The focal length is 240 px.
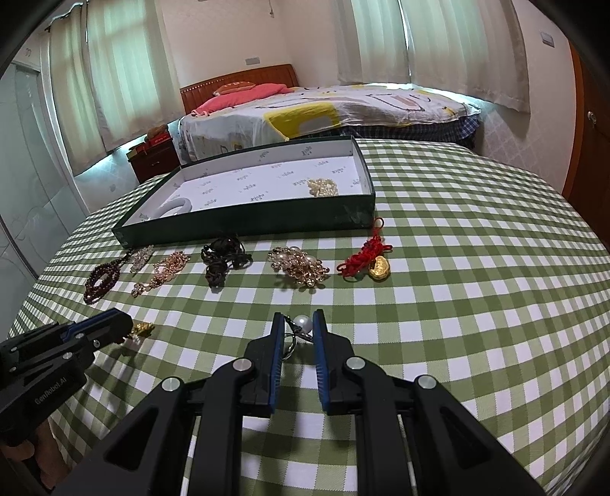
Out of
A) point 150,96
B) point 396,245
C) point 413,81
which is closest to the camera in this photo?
point 396,245

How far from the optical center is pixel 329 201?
7.43 inches

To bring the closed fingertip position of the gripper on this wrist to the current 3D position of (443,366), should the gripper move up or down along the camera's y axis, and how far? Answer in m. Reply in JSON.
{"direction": "down", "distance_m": 0.023}

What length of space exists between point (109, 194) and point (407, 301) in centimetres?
281.4

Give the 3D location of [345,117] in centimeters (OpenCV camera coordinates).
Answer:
(14.0, -42.1, 57.5)

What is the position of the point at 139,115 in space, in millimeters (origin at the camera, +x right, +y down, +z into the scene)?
(-1564, -1454, 1578)

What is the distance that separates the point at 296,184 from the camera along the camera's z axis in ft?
0.964

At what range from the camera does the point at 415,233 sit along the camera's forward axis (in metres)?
0.190

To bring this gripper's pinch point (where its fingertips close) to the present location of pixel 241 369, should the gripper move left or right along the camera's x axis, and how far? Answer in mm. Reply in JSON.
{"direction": "left", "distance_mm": 21}

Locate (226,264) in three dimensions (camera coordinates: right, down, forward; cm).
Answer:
(-5.9, 0.2, 19.2)

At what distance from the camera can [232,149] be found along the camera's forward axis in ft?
2.481

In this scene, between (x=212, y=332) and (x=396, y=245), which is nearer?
(x=212, y=332)

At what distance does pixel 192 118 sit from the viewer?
5.361 ft

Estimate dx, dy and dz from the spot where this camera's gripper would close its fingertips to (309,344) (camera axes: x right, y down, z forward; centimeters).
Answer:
(0.6, 1.3, 0.5)

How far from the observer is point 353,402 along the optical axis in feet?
0.208

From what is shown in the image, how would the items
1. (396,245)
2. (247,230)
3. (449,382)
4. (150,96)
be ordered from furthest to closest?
(150,96) → (247,230) → (396,245) → (449,382)

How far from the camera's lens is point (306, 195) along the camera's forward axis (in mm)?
265

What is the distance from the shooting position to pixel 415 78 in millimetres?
1125

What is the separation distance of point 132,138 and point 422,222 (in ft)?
8.439

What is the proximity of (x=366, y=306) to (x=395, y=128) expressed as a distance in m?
0.810

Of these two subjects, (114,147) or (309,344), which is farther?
(114,147)

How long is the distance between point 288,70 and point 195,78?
3.699 feet

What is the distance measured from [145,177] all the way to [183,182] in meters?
1.905

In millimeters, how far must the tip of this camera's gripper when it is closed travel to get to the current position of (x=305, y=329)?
4

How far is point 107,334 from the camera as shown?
0.114 meters

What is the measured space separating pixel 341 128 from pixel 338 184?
43.5cm

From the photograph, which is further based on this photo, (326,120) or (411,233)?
(326,120)
